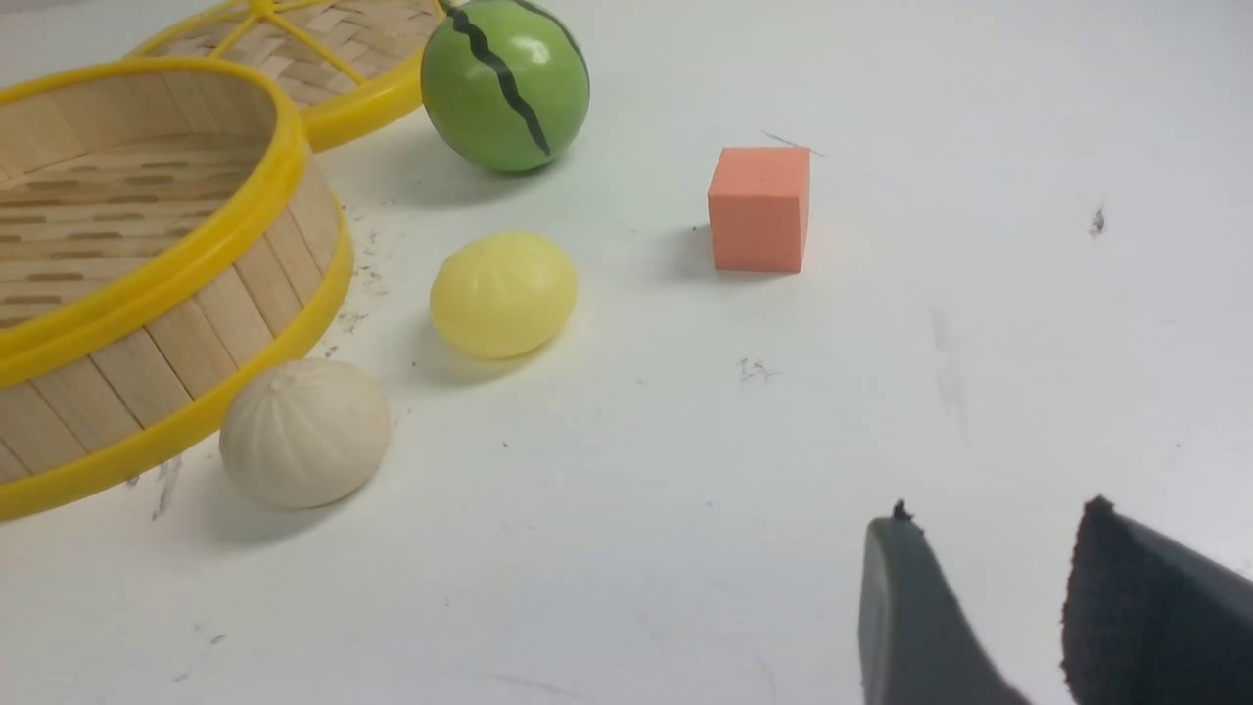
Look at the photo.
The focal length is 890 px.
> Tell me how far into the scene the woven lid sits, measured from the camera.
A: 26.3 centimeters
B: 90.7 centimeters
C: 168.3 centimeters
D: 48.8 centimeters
D: 48.8 centimeters
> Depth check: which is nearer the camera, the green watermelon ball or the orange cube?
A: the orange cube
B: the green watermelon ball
A: the orange cube
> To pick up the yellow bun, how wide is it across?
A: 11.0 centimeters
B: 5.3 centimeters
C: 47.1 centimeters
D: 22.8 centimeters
B: 5.3 centimeters
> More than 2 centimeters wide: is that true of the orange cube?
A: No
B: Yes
B: Yes
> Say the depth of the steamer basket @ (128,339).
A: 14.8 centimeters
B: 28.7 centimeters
B: 28.7 centimeters
